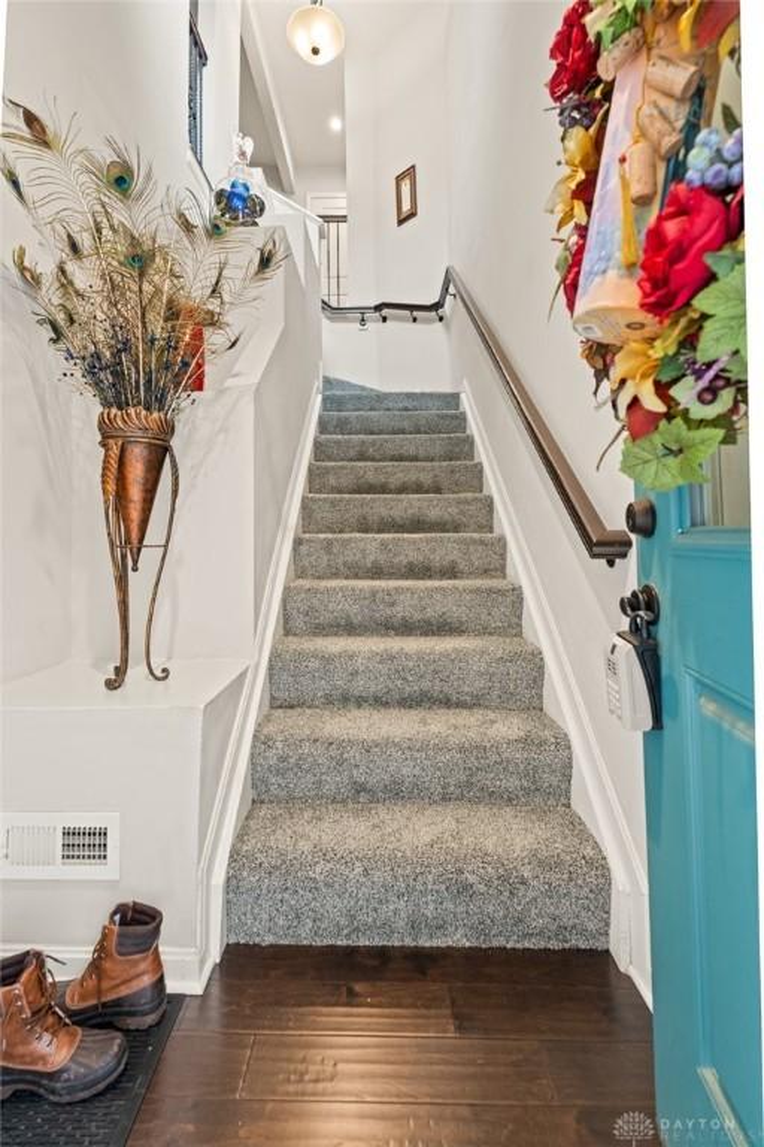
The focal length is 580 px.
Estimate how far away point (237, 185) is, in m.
2.209
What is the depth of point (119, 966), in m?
1.161
